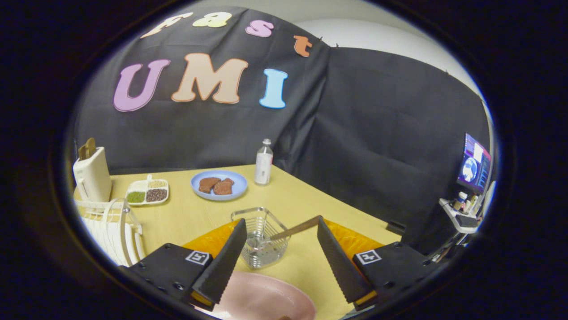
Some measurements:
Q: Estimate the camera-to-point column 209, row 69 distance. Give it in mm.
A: 547 millimetres.
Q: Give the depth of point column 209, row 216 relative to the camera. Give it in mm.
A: 331 millimetres.
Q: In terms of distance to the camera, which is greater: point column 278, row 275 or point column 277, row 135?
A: Point column 277, row 135.
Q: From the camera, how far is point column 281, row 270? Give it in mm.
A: 203 millimetres.
